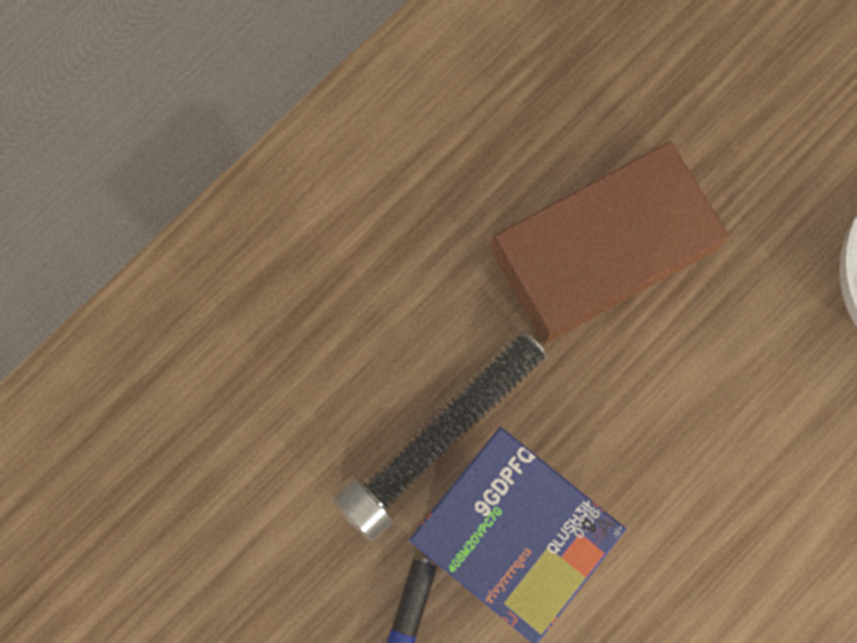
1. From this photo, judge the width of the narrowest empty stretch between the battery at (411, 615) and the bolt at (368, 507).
0.016 m
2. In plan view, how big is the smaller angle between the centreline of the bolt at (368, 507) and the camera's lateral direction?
44°
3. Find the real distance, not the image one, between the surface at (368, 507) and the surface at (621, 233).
0.147 m
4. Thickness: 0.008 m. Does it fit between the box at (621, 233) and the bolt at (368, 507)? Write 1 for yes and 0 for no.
0
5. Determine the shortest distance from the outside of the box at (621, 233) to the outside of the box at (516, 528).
0.053 m
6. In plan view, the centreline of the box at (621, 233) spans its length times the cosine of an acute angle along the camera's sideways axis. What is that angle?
29°
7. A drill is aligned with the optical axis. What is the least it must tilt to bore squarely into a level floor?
10°
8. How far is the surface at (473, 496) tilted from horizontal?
0°
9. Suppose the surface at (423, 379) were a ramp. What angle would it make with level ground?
0°
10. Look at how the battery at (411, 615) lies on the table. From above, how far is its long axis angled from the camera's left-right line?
73°
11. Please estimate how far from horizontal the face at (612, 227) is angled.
0°
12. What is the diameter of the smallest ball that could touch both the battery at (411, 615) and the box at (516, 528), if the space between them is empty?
0.004 m
